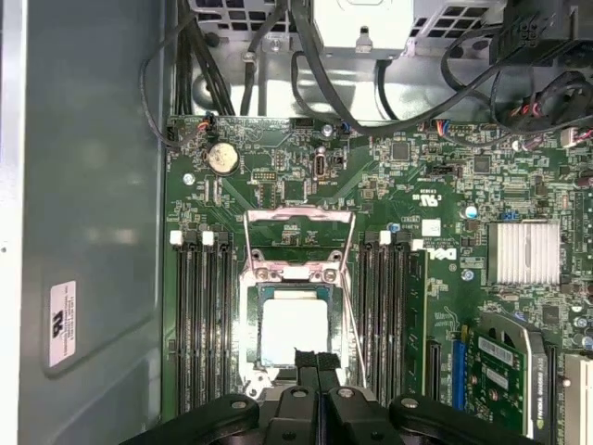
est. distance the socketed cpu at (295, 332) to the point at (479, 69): 238 millimeters
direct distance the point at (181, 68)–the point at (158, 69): 31 millimeters
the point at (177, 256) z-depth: 250 millimeters
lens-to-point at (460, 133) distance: 260 millimeters
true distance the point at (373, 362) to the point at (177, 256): 155 millimeters
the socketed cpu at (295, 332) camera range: 247 millimeters
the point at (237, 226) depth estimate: 255 millimeters
